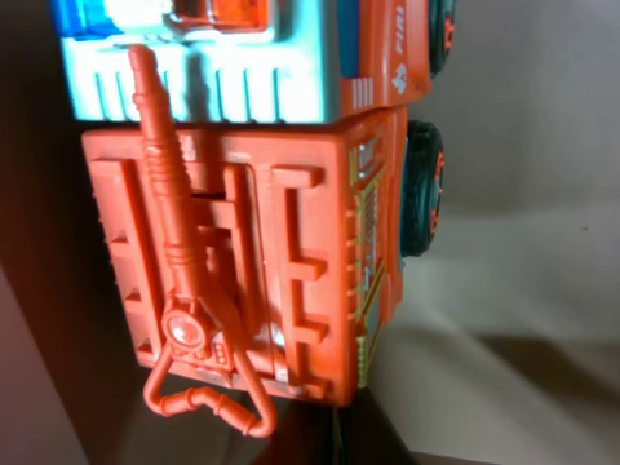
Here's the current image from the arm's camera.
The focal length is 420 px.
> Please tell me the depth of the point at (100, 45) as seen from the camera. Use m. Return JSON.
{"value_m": 0.065}
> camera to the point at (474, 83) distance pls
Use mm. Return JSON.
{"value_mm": 105}
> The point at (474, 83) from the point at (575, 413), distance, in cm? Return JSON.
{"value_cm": 11.1}
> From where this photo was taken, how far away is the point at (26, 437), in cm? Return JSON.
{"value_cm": 8.2}
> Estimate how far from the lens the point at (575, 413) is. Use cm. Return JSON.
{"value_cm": 13.0}
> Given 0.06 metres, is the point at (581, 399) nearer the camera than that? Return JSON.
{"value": false}
